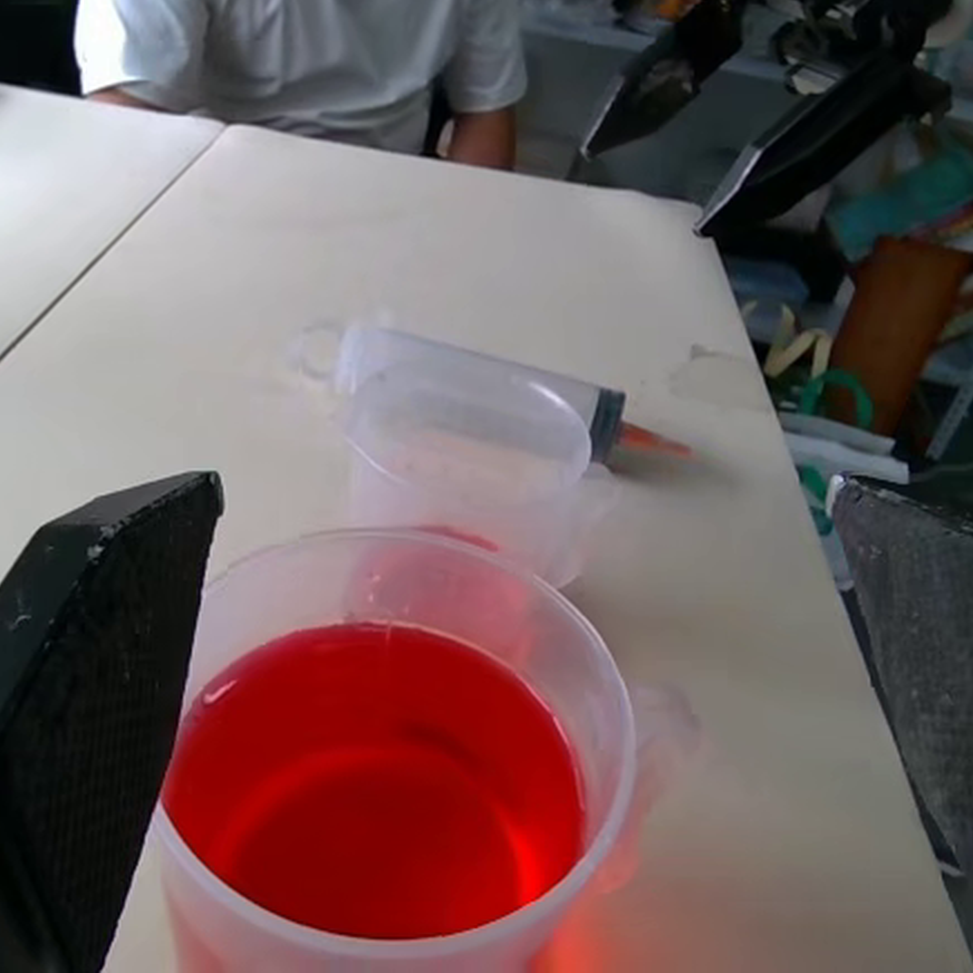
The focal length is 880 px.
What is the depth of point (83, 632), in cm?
6.7
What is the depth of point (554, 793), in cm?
20.7
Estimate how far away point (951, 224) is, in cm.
136.4
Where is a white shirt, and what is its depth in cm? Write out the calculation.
Location: (311, 16)
Edges: (74, 35), (521, 35)
Apparent size = 521 - 74 = 447 px
True size ≈ 50.8 cm
Depth = focal length × true size / apparent size = 880 × 50.8 / 447 = 100.0 cm
